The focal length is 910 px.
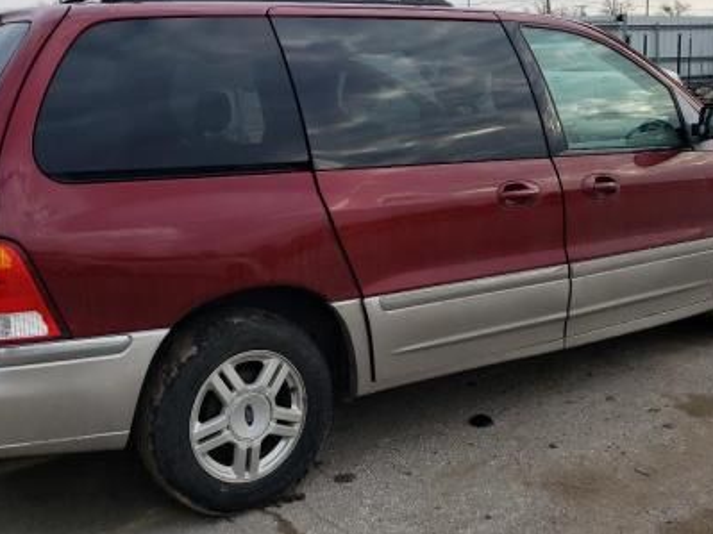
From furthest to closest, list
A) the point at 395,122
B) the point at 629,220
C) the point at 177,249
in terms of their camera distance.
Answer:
the point at 629,220 > the point at 395,122 > the point at 177,249

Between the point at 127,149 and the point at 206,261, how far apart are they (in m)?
0.44

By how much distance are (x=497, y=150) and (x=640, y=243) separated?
3.08 ft

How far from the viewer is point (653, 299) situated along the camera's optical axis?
4.33 meters

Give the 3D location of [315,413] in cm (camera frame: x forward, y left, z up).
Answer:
(329, 15, -52)

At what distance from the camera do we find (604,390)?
4341mm

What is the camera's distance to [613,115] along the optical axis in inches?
165

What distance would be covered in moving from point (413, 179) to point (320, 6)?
0.76 m

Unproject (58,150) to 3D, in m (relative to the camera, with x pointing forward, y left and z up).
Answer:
(2.77, 0.92, 0.36)

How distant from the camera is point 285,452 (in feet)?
10.7

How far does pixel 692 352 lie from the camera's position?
15.8 ft

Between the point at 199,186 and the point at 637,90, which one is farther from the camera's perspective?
the point at 637,90

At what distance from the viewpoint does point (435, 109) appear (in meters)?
3.58

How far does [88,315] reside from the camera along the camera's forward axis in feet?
9.13

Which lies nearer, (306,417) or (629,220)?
(306,417)

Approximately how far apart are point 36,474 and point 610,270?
8.36ft

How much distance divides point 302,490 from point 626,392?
1721mm

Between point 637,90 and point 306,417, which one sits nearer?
point 306,417

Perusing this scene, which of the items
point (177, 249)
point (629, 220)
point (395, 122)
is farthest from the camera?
point (629, 220)

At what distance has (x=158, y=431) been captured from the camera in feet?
9.77

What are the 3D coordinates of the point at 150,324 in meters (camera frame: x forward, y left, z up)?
(2.88, 0.65, -0.18)

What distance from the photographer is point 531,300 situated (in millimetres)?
3796

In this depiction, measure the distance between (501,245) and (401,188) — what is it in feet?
1.78
